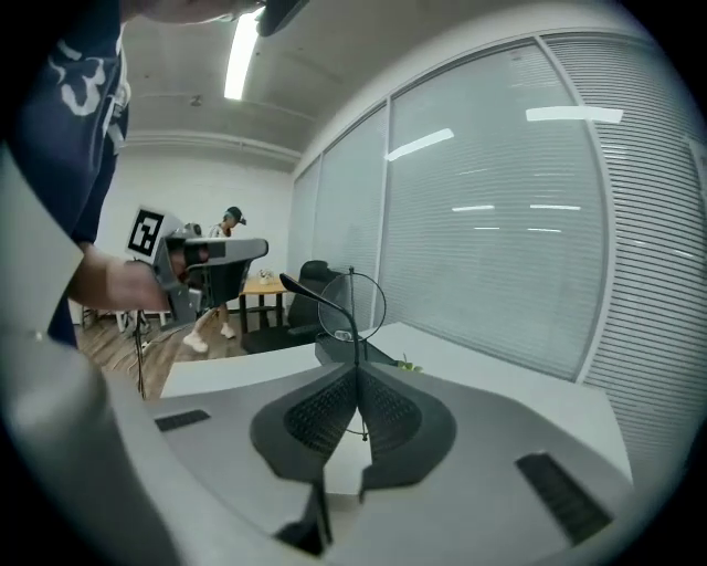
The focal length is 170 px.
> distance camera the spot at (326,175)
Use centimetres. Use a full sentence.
The spot at (326,175) has a depth from the camera of 163 cm.
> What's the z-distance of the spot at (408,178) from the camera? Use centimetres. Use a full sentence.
Along the camera's viewing axis, the spot at (408,178) is 85 cm out.
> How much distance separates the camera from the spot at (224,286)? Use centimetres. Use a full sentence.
The camera's distance to the spot at (224,286) comes out to 21 cm.
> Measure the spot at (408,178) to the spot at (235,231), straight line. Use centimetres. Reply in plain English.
Straight-line distance, the spot at (408,178) to the spot at (235,231): 267 cm.
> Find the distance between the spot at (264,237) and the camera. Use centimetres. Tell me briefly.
The spot at (264,237) is at a depth of 253 cm.
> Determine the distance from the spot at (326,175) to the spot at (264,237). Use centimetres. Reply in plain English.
Straight-line distance, the spot at (326,175) to the spot at (264,237): 155 cm.
